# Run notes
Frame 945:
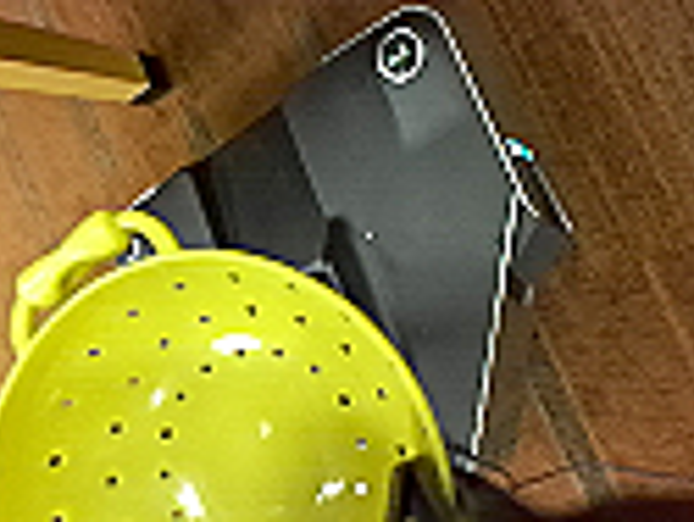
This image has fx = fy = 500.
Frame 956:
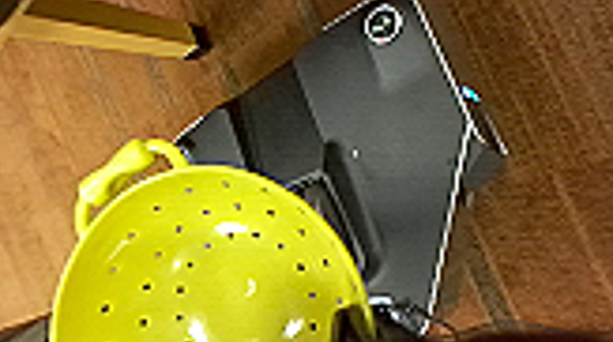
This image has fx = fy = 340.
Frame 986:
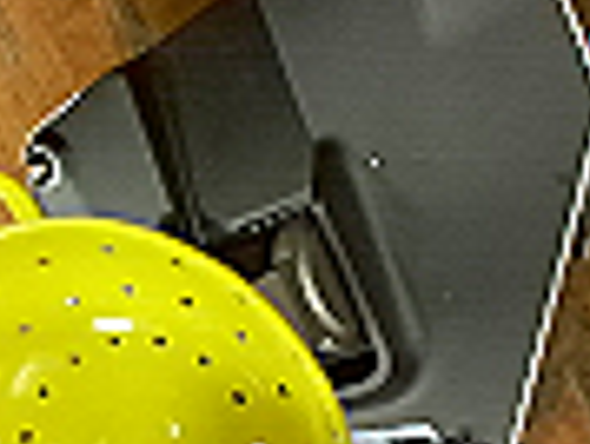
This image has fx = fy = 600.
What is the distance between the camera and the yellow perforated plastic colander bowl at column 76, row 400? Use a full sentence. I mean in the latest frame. Along the camera's viewing axis, the yellow perforated plastic colander bowl at column 76, row 400 is 5.5 inches out.
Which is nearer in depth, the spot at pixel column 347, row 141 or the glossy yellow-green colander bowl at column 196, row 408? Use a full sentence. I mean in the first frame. Comparing how far the spot at pixel column 347, row 141 and the glossy yellow-green colander bowl at column 196, row 408 are from the camera, the nearer is the glossy yellow-green colander bowl at column 196, row 408.
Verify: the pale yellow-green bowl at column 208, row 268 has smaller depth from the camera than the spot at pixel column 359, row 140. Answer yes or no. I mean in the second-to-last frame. yes
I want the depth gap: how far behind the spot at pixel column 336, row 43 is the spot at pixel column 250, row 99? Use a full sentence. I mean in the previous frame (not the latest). Taking the spot at pixel column 336, row 43 as the reference, the spot at pixel column 250, row 99 is farther away by 6.9 inches.
